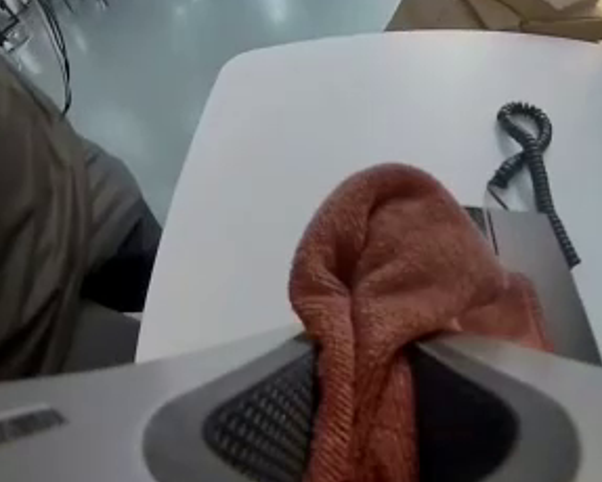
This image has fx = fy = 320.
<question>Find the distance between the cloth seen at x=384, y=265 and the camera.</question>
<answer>10.3 centimetres</answer>
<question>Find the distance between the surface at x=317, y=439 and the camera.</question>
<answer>9.8 centimetres</answer>
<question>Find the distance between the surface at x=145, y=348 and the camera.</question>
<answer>24.4 centimetres</answer>
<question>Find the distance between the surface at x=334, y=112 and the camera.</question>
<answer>29.5 centimetres</answer>
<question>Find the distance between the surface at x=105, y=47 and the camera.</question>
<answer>200.5 centimetres</answer>
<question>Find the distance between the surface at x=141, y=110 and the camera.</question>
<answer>157.5 centimetres</answer>
